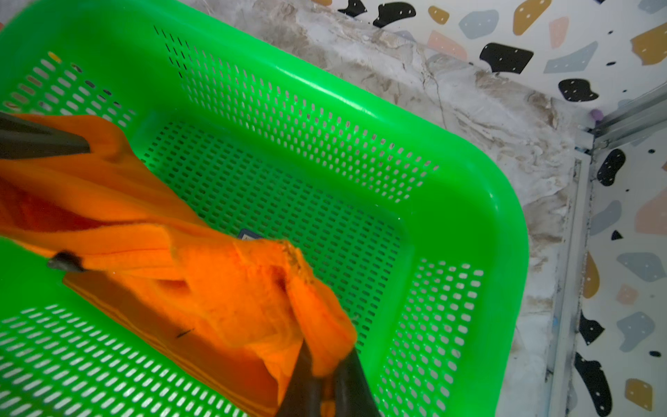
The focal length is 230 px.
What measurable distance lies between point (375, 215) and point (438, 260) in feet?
0.23

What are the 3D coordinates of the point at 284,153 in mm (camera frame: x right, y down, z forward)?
(-46, -52, 244)

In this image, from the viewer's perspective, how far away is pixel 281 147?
24.0 centimetres

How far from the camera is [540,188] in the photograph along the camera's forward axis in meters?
0.26

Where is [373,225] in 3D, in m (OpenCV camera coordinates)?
(0.046, 0.018, 0.242)

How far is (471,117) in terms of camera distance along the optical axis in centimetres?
27.8

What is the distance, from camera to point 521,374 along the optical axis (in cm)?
22.3

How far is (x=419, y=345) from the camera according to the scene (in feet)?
0.59

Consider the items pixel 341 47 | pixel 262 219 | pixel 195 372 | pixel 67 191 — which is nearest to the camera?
pixel 67 191

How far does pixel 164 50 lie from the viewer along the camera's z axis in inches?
7.64

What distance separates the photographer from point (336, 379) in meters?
0.07

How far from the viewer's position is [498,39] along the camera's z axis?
27.9 centimetres

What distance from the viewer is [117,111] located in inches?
8.64

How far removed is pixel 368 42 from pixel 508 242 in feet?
0.87

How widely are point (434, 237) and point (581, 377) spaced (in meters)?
0.25

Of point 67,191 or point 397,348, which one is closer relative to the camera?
point 67,191

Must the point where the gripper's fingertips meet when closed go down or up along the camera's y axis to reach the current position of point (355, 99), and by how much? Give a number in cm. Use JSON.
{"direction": "up", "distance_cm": 12.1}

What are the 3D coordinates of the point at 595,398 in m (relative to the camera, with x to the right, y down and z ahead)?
(0.282, 0.188, 0.245)

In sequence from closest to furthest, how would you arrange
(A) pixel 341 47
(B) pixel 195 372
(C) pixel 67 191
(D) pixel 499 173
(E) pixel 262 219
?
(C) pixel 67 191 < (D) pixel 499 173 < (B) pixel 195 372 < (E) pixel 262 219 < (A) pixel 341 47

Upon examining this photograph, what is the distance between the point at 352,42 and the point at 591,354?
0.44 meters

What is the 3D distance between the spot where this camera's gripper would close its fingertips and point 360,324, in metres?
0.14

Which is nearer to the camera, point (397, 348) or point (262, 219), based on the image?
point (397, 348)

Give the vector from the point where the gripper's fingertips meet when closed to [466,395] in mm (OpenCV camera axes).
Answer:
(78, 49, 37)

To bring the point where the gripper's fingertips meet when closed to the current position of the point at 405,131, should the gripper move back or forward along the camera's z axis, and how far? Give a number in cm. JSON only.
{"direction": "forward", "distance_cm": 6.9}

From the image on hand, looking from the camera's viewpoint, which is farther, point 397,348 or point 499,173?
point 397,348

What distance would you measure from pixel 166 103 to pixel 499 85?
1.267 feet

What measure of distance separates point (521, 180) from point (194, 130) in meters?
0.37
